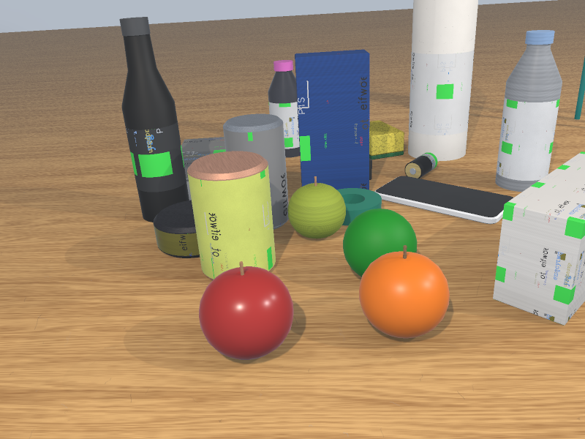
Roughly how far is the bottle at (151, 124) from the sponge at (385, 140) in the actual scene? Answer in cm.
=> 37.1 centimeters
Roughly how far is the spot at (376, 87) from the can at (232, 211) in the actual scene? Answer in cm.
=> 99.0 centimeters
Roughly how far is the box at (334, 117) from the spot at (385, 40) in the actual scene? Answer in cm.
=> 190.7 centimeters
